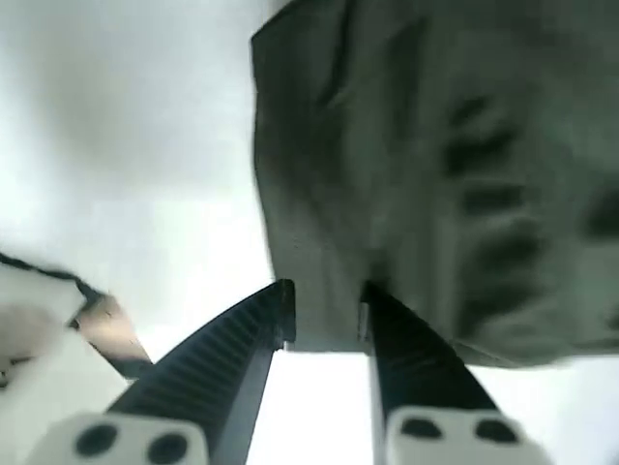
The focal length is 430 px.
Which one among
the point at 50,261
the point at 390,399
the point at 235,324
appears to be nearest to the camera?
the point at 390,399

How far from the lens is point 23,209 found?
157mm

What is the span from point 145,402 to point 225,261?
0.253ft

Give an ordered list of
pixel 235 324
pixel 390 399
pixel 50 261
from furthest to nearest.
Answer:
pixel 50 261, pixel 235 324, pixel 390 399

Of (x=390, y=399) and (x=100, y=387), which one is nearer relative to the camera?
(x=390, y=399)

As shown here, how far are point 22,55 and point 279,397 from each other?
154 millimetres

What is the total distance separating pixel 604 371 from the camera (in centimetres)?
15.8

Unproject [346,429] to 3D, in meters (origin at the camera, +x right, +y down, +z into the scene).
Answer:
(0.012, 0.085, 0.189)

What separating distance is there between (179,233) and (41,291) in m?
0.059

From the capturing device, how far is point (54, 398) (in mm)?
165

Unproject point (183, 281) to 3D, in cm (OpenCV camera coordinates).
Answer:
(-5.1, 1.8, 16.4)

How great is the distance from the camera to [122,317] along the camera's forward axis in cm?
17.8

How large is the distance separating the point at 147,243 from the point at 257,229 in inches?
1.66

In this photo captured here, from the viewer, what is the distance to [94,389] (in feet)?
0.582

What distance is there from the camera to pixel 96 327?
0.602ft

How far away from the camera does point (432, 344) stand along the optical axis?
0.340ft

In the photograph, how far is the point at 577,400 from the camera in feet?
0.542

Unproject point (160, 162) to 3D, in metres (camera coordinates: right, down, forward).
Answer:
(-0.052, -0.023, 0.142)

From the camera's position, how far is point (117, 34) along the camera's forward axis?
12.6 centimetres

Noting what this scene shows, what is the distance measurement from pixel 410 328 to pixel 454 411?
3.3cm

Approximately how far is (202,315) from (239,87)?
88 mm

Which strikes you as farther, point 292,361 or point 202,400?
point 292,361

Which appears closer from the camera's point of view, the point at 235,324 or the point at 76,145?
the point at 235,324
